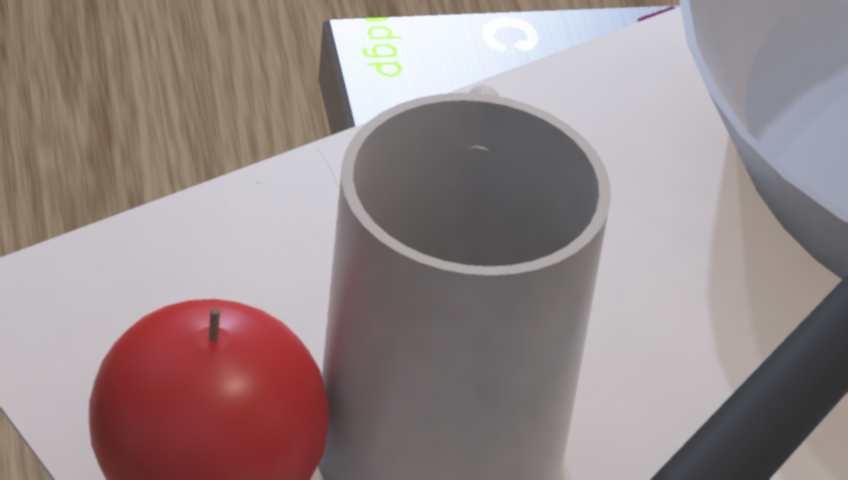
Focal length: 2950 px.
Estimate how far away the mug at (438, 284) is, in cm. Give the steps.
True size ~ 6.7 cm
Edges: (331, 275), (592, 299)
Size in pixels = sqrt((592 - 331)**2 + (299 - 275)**2) = 262 px
Depth = focal length * true size / size in pixels = 2950 * 6.7 / 262 = 75.4 cm
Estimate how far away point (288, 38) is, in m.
2.13
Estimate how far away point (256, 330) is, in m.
0.76
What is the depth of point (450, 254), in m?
0.81
